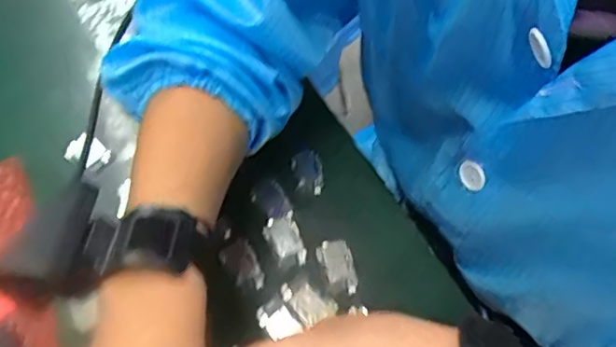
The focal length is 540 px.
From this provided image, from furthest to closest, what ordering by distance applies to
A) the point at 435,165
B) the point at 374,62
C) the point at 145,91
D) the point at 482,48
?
the point at 374,62, the point at 435,165, the point at 145,91, the point at 482,48

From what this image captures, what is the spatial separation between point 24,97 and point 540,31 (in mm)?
846

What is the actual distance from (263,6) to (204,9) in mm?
39

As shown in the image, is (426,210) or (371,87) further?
(371,87)

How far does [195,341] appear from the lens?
0.258 m

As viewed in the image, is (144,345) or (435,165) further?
(435,165)

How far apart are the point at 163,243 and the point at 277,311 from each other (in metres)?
0.111

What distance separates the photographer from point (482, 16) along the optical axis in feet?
0.901

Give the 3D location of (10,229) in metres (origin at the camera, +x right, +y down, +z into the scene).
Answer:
(-0.214, 0.040, 0.385)

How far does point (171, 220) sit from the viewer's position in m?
0.270

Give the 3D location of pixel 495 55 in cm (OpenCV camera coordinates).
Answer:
(10.1, -6.4, 28.9)

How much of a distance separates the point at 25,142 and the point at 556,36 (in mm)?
981

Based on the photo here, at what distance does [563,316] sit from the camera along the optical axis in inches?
13.32

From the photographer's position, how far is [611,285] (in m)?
0.298

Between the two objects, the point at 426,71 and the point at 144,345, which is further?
the point at 426,71

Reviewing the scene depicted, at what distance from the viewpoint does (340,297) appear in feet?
1.147

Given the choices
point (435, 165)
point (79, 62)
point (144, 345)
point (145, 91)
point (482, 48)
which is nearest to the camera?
point (144, 345)

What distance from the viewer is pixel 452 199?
0.372 m

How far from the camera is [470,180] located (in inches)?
13.66

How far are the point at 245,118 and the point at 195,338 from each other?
0.454ft

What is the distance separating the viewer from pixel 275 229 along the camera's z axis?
38.0cm

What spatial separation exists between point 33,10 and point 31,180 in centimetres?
42.4

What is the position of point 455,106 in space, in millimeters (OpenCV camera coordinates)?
(94, -42, 341)
